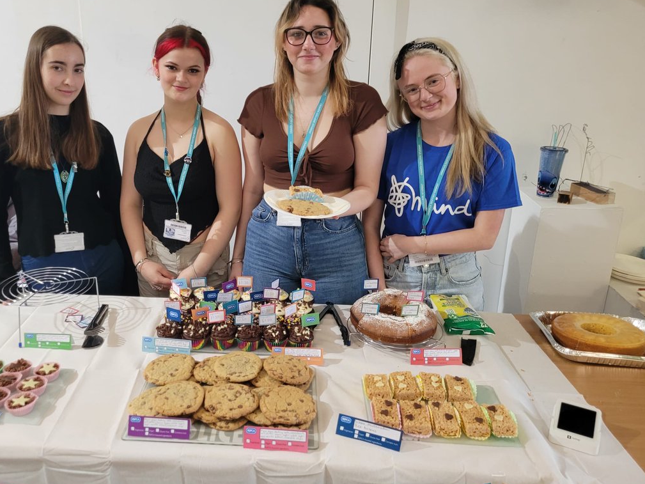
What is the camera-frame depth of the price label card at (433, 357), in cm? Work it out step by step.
Opposite edges: (410, 356), (461, 356)
Actual span parallel to the image plane ≈ 16.2 cm
Span in pixels = 461 - 410 = 51 px
Focal length ≈ 480 px
Depth = focal length * actual span / span in pixels = 480 * 16.2 / 51 = 152.5 cm
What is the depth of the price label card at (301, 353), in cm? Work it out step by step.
Opposite edges: (271, 354), (323, 355)
Actual span parallel to the image plane ≈ 16.4 cm
Span in pixels = sqrt((323 - 271)^2 + (355 - 354)^2) = 52 px
Depth = focal length * actual span / span in pixels = 480 * 16.4 / 52 = 151.4 cm
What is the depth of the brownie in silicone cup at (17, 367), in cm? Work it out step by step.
Opposite edges: (6, 364), (30, 369)
Actual span parallel to the image plane ≈ 7.6 cm
Span in pixels = sqrt((30 - 6)^2 + (369 - 364)^2) = 25 px
Depth = focal length * actual span / span in pixels = 480 * 7.6 / 25 = 145.9 cm
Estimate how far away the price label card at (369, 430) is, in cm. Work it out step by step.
Opposite edges: (336, 423), (401, 441)
Actual span parallel to the image plane ≈ 16.9 cm
Span in pixels = sqrt((401 - 336)^2 + (441 - 423)^2) = 67 px
Depth = focal length * actual span / span in pixels = 480 * 16.9 / 67 = 121.1 cm
